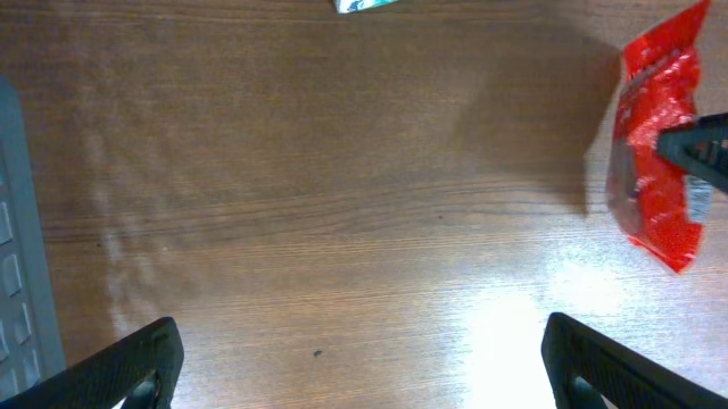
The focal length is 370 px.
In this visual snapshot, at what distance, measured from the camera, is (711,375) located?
0.404 metres

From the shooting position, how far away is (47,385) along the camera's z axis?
62 millimetres

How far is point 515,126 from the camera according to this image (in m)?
0.319

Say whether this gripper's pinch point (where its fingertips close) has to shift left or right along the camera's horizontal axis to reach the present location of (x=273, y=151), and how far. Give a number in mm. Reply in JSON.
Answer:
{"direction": "left", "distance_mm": 74}

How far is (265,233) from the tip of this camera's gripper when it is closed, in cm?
23.6

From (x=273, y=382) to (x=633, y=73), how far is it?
1.273 ft

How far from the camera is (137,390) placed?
8.0 centimetres

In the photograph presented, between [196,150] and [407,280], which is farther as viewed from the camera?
[407,280]

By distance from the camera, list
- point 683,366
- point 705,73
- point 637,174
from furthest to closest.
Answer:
point 683,366
point 705,73
point 637,174

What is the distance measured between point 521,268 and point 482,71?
18.5cm

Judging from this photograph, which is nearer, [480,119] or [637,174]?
[637,174]

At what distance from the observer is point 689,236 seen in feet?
0.842

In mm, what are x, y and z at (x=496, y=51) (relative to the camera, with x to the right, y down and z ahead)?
(108, -127, 303)

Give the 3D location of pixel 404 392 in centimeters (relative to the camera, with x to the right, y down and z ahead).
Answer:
(3.9, 18.7, 36.6)

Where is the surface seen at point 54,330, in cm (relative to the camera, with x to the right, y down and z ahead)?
(-26.1, 10.5, 30.6)

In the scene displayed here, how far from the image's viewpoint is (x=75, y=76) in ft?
0.897

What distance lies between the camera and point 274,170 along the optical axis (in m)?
0.304

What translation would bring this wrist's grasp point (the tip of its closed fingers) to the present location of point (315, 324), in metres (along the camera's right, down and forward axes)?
(-0.044, 0.076, 0.244)

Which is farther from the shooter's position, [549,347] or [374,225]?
[374,225]

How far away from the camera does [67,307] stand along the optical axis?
0.310 m

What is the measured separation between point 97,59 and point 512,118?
13.04 inches

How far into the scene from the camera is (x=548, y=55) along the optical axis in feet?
1.011

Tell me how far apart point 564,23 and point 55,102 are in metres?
0.408

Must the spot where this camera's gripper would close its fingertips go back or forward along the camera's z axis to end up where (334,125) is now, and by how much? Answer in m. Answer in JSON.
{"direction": "forward", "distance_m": 0.207}

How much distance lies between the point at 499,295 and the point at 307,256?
18.7 centimetres

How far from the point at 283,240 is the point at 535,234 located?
230mm

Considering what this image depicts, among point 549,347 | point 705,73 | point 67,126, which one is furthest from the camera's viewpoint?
point 705,73
